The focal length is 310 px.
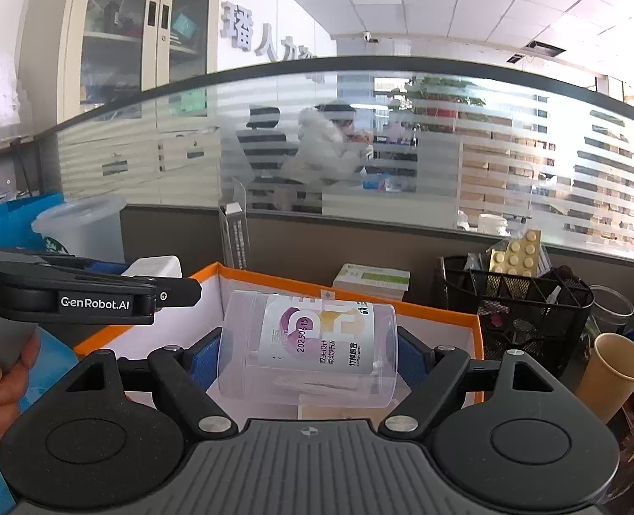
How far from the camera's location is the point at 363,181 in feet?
1.320

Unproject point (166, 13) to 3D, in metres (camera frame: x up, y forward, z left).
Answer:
(0.945, 0.847, 0.571)

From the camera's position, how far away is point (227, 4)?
1.682 metres

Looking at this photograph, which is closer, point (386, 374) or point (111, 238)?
point (386, 374)

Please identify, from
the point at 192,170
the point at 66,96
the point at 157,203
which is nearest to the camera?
the point at 192,170

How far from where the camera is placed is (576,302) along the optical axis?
10.26 inches

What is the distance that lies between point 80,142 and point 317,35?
3.923m

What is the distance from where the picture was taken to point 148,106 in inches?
18.12

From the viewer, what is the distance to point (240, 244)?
0.410m

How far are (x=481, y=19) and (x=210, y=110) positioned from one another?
407.3 cm

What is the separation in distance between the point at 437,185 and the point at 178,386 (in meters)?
0.376

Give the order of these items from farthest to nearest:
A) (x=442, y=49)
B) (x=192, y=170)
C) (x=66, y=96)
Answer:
(x=442, y=49) → (x=66, y=96) → (x=192, y=170)

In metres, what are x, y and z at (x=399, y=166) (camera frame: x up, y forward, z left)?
(0.114, 0.379, -0.105)

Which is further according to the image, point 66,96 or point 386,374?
point 66,96

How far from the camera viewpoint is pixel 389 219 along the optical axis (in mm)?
408

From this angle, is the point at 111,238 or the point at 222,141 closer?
the point at 111,238

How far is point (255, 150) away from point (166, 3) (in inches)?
40.99

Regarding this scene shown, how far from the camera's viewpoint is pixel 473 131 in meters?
0.331

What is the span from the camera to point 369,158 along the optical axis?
38.7 centimetres

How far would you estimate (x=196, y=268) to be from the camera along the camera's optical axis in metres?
0.532

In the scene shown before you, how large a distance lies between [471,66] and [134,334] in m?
0.470

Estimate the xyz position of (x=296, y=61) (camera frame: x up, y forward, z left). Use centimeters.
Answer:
(26.0, 36.4, 2.6)
